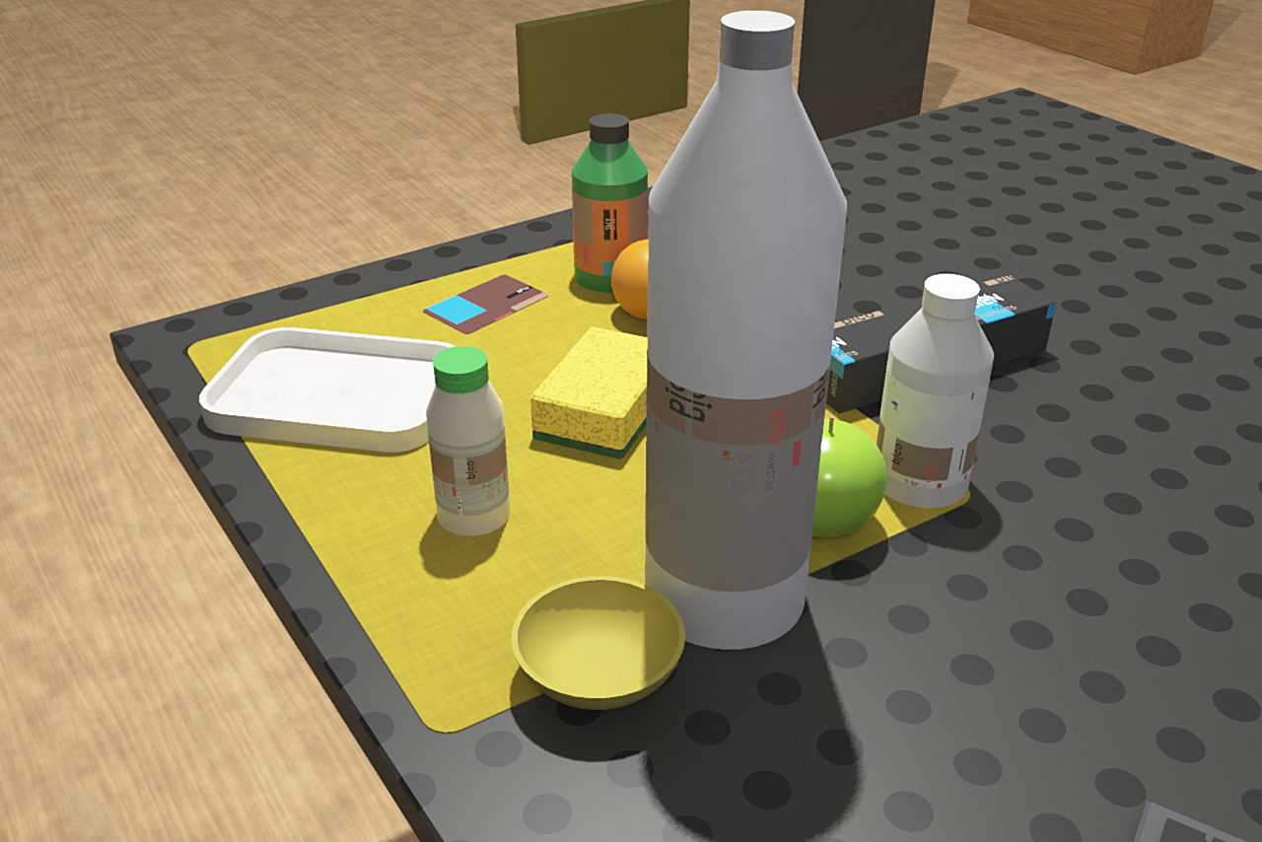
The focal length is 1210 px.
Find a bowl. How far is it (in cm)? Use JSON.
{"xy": [597, 641], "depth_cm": 63.1}
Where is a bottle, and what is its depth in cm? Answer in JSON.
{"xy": [739, 346], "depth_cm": 53.1}
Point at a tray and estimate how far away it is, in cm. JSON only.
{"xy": [325, 389], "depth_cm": 83.7}
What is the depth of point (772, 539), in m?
0.60
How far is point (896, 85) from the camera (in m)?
2.87
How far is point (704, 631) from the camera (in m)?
0.63
